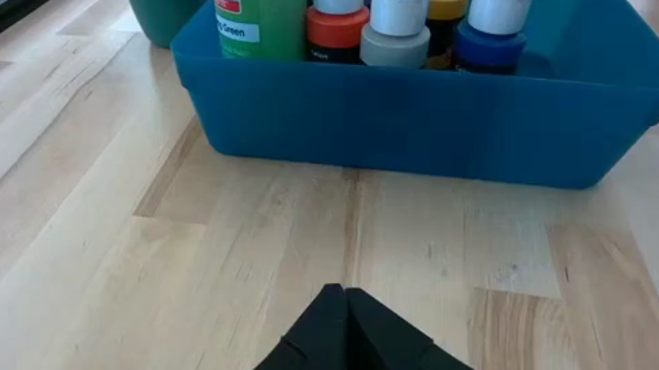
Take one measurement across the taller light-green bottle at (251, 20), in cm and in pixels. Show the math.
Real size ≈ 4.5 cm
Endpoints: (217, 20), (304, 20)
Apparent size = 304 - 217 = 87 px
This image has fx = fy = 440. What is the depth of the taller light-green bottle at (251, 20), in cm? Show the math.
Depth = focal length · real size / apparent size = 440 · 4.5 / 87 = 22.8 cm
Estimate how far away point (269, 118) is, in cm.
24.3
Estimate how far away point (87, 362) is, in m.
0.185
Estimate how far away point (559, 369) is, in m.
0.178
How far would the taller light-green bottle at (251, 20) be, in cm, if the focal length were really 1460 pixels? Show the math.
Depth = focal length · real size / apparent size = 1460 · 4.5 / 87 = 75.5 cm
